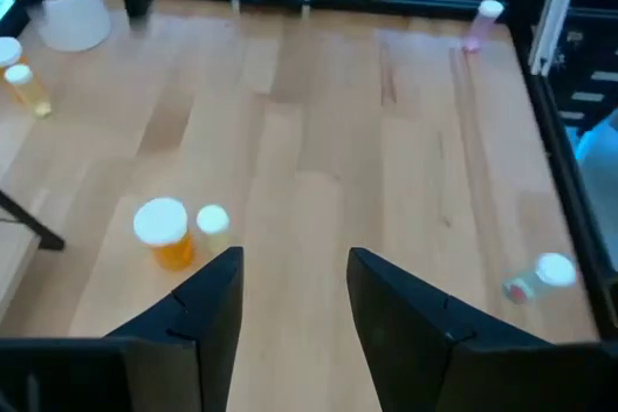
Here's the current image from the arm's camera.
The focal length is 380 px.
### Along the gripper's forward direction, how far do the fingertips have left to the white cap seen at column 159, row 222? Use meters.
around 0.195 m

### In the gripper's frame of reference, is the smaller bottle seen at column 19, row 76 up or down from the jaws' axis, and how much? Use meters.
0.047 m up

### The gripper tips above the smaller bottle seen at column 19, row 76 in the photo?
no

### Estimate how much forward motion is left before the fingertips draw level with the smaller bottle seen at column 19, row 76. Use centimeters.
around 34.6 cm

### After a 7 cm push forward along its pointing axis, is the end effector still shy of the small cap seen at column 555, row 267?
yes

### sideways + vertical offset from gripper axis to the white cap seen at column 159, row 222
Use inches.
3.7 in to the left, 2.6 in down

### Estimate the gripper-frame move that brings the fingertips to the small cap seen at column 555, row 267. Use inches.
8.9 in to the right, 3.7 in down, 6.7 in forward

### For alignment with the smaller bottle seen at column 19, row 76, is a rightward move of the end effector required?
no

